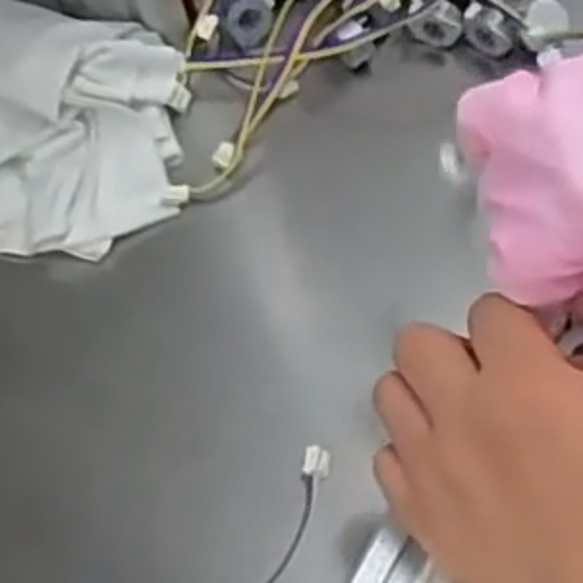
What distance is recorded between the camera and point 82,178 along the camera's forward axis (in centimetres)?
57.7

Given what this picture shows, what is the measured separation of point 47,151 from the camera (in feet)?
1.924

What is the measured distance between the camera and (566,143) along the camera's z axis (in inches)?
12.23

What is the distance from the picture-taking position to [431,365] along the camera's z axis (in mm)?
339

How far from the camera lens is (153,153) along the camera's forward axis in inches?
22.97

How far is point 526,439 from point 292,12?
38.4cm

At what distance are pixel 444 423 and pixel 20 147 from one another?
33.7 centimetres

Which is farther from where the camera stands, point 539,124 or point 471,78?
point 471,78

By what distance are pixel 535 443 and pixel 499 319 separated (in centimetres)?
4.5

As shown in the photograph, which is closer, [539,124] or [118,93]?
[539,124]

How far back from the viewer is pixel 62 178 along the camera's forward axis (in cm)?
57.5

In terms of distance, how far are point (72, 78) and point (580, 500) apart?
37.6 cm

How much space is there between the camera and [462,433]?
314 mm

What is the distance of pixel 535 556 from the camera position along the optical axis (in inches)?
11.38

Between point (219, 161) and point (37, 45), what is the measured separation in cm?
10.5

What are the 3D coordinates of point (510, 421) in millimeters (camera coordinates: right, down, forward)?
(61, 37, 306)

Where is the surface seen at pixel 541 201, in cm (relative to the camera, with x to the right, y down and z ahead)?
(7.2, -2.6, 31.6)

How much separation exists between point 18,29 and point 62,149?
0.218ft

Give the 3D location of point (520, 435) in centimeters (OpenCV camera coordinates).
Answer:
(6.4, 4.0, 30.4)

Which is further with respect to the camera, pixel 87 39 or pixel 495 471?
pixel 87 39

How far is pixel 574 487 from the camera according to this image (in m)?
0.295
